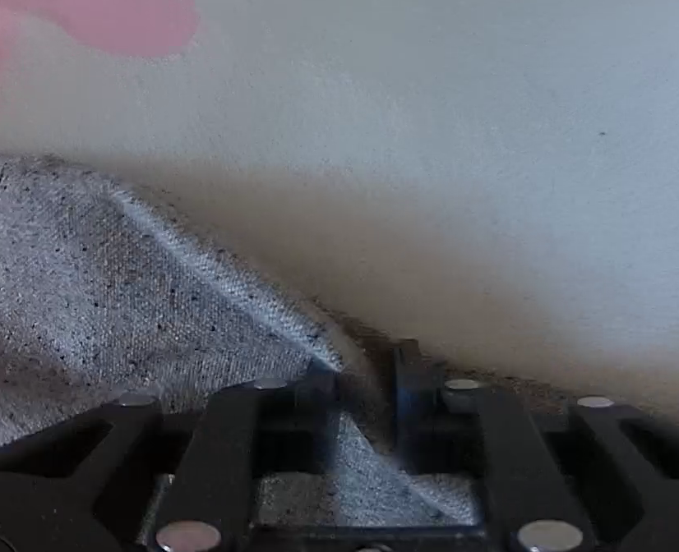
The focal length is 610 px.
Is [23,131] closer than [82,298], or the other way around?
[82,298]

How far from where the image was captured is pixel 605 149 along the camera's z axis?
17.8cm

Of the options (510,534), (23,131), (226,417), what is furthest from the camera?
(23,131)

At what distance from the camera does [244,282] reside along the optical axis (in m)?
0.148

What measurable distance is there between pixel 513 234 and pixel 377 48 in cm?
8.0

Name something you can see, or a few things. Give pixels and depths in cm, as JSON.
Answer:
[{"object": "flowered bedsheet", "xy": [530, 72], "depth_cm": 19.0}]

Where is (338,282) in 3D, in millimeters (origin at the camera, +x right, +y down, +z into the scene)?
(0, 2, 168)

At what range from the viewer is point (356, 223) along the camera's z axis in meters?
0.172

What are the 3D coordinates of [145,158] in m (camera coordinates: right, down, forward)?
(-0.061, -0.036, 0.184)

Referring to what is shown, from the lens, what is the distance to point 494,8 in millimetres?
200

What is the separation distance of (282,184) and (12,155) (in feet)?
0.284

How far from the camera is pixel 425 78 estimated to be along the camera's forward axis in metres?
0.191

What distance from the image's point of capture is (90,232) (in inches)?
6.33

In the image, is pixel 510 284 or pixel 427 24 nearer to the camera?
pixel 510 284

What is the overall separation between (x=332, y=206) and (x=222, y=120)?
49 millimetres

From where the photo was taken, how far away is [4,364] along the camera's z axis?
156 millimetres

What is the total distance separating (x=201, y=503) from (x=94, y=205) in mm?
114

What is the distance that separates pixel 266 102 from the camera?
0.191 m
